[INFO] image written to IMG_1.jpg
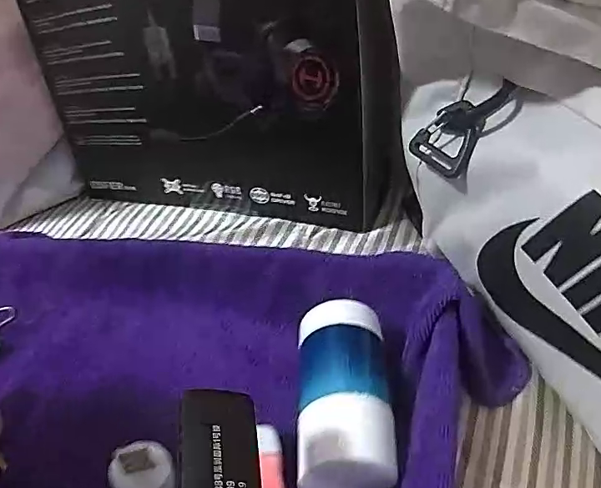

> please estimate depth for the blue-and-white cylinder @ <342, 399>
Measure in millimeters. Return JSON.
{"answer_mm": 174}
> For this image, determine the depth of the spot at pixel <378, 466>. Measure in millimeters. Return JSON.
{"answer_mm": 158}
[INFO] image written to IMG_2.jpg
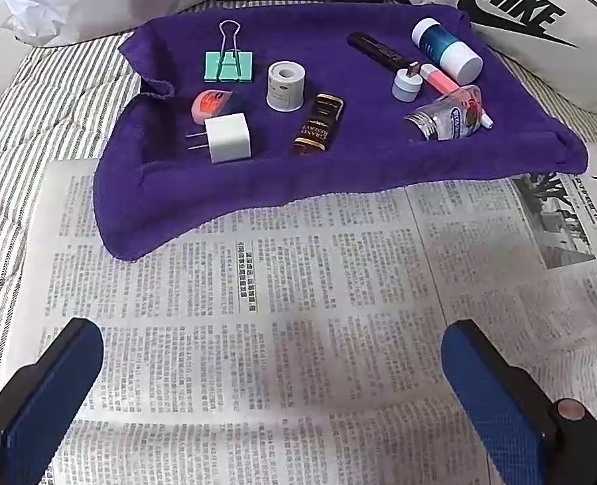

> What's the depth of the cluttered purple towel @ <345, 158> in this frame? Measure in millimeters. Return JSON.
{"answer_mm": 254}
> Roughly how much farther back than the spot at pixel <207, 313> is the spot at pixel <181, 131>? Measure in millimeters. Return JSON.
{"answer_mm": 67}
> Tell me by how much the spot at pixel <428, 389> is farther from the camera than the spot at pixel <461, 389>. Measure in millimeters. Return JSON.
{"answer_mm": 113}
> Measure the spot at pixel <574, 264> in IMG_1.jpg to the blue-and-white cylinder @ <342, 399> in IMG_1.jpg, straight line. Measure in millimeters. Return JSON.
{"answer_mm": 103}
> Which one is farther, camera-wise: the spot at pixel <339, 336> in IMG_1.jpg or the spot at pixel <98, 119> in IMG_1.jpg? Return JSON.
{"answer": "spot at pixel <98, 119> in IMG_1.jpg"}
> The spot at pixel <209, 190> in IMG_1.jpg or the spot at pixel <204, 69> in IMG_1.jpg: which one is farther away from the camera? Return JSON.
{"answer": "spot at pixel <209, 190> in IMG_1.jpg"}
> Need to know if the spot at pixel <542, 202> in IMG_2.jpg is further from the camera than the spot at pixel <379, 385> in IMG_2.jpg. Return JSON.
{"answer": true}
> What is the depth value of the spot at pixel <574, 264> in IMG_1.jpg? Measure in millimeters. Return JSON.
{"answer_mm": 175}
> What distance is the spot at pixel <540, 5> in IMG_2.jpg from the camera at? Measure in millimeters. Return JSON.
{"answer_mm": 324}
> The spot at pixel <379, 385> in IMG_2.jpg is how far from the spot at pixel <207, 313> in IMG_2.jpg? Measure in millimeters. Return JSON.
{"answer_mm": 106}
